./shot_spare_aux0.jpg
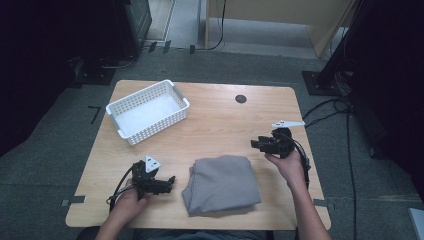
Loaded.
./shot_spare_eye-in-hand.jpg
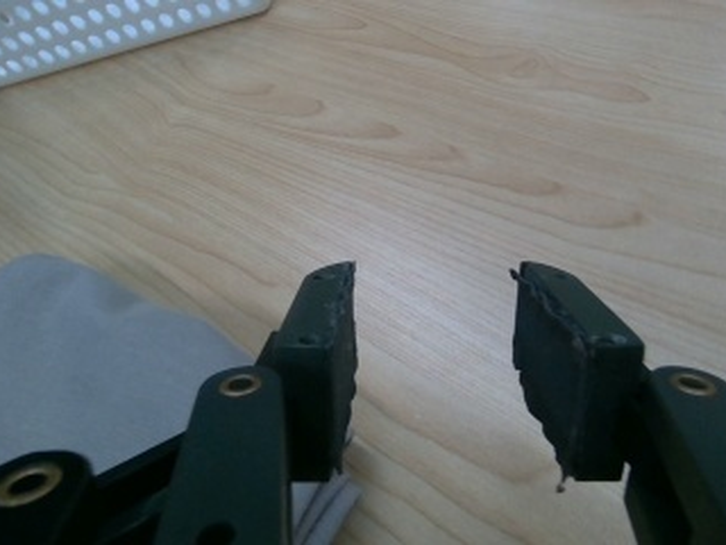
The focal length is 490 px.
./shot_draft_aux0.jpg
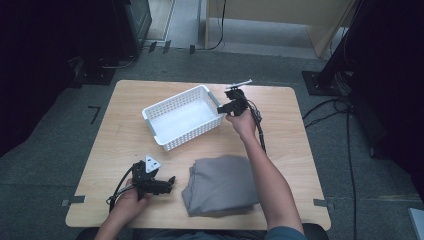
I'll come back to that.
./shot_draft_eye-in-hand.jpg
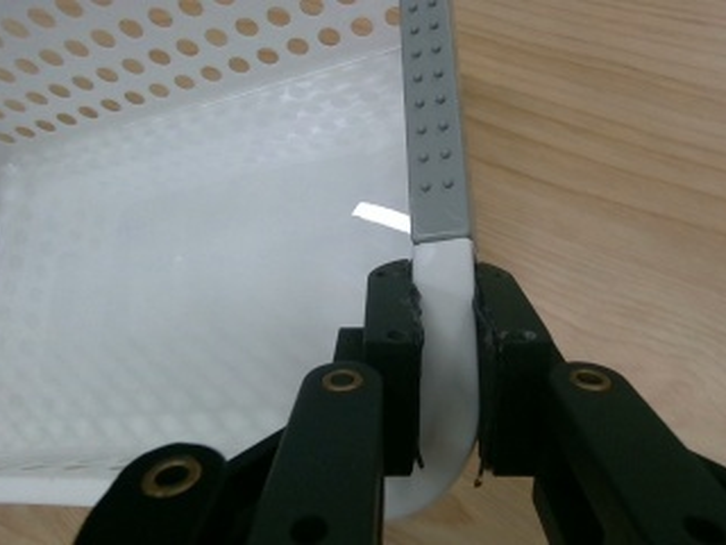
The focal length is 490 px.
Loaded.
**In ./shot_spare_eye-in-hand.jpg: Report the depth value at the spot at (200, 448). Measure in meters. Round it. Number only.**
0.06

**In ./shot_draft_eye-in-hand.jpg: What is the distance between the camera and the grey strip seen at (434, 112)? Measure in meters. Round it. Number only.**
0.10

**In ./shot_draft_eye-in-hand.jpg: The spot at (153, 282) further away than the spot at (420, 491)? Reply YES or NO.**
YES.

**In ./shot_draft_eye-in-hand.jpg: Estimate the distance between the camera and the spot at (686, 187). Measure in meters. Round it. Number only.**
0.15

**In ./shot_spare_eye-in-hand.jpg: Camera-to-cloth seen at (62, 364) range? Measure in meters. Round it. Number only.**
0.20

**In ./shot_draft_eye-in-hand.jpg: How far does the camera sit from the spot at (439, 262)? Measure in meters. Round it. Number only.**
0.09

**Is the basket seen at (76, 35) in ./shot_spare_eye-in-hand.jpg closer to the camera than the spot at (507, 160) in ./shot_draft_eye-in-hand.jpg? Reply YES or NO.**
NO.

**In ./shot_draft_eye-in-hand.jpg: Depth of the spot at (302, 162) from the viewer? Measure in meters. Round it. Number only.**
0.20

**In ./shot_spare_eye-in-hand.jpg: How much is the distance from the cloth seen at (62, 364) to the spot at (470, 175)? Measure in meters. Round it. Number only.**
0.18

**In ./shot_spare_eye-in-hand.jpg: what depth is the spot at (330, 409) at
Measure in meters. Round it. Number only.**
0.07

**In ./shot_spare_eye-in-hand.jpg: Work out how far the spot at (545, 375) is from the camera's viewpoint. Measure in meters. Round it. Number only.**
0.08

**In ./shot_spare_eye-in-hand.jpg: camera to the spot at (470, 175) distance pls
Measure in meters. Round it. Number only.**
0.21

